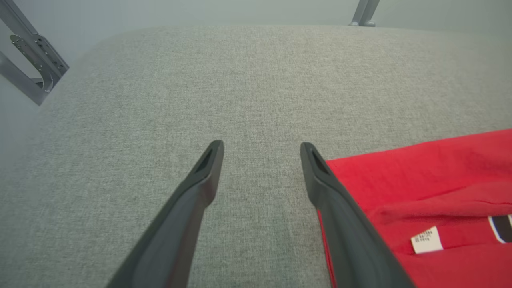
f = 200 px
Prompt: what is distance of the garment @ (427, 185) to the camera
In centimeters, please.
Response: roughly 15.0cm

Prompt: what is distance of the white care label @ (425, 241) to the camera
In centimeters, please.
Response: roughly 12.8cm

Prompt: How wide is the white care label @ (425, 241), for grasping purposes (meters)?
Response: roughly 0.013m

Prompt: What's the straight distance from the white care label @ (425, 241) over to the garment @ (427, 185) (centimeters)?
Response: roughly 4.5cm

